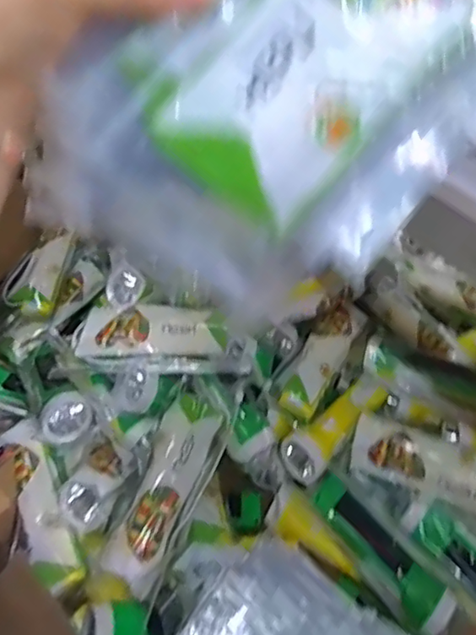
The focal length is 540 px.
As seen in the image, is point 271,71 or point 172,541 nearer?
point 271,71

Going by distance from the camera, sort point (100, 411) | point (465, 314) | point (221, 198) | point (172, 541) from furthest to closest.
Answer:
1. point (465, 314)
2. point (100, 411)
3. point (172, 541)
4. point (221, 198)

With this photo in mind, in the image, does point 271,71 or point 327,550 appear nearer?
point 271,71

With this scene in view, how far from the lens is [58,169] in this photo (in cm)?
24.3

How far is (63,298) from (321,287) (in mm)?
371

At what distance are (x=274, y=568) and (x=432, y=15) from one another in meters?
0.52

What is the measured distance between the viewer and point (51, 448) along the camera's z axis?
687 millimetres

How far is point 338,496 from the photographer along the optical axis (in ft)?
2.15

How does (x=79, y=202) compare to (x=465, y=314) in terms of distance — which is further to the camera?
(x=465, y=314)

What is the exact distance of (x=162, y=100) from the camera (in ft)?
0.69

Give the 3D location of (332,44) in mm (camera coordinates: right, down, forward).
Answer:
(35, -103, 185)

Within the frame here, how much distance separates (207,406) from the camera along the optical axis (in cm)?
63.2

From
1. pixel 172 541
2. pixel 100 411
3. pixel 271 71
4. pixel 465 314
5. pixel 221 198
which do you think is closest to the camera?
pixel 271 71

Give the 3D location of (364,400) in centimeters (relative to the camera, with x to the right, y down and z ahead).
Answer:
(16.4, 9.4, 72.9)

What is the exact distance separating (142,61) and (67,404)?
521mm

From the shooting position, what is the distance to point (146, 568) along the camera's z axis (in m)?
0.58

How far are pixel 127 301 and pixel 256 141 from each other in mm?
491

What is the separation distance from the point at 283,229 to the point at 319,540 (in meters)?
0.54

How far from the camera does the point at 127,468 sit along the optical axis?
642mm

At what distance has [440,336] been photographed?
29.19 inches

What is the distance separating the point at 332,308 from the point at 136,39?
55.5 cm

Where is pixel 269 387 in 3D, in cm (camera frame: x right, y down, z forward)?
(4.0, 7.0, 67.3)

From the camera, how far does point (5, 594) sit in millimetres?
557
